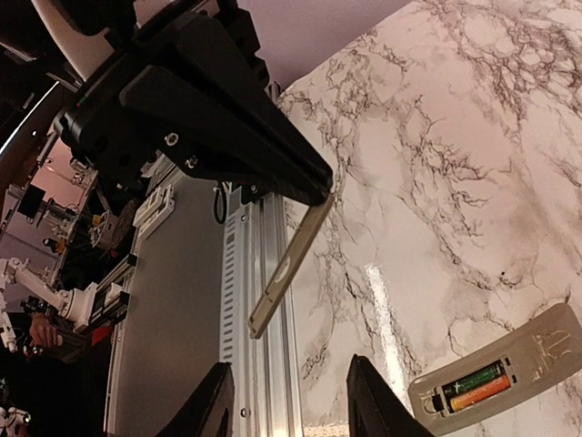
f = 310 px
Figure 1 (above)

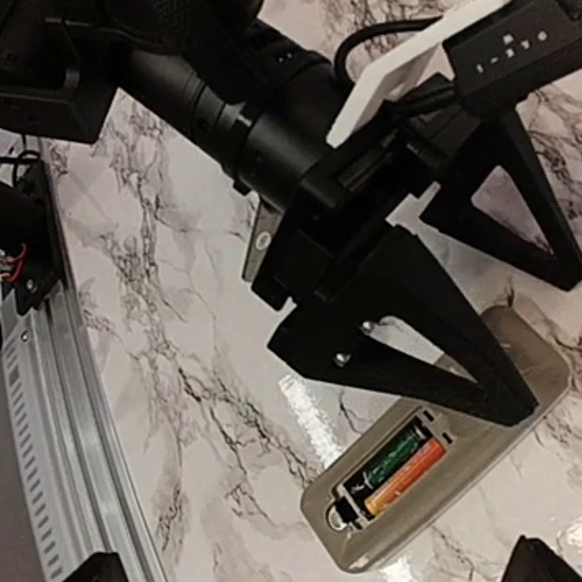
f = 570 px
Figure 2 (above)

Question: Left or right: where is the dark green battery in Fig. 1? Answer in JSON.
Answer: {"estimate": "right"}

